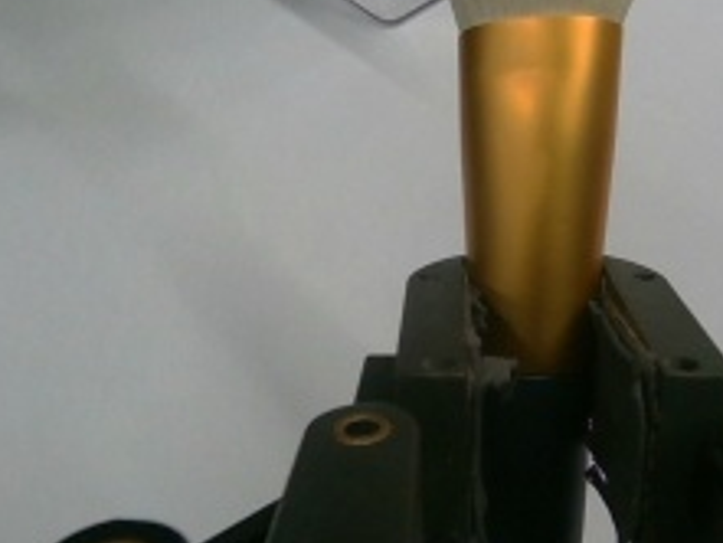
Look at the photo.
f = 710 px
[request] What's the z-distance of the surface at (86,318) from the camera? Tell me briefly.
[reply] Its depth is about 24.4 cm.
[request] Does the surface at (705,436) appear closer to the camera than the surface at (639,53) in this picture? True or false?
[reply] True
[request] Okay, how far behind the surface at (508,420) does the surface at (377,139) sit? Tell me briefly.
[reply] 19.2 cm more distance.
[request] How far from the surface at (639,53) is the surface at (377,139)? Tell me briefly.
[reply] 11.6 cm
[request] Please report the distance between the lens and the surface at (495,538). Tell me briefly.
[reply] 8.8 cm from the camera.
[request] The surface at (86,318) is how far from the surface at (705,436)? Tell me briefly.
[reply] About 21.4 cm apart.
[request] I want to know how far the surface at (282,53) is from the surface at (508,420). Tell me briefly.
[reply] About 25.7 cm, straight-line.
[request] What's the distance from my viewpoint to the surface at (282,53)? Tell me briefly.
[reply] Depth: 31.0 cm.
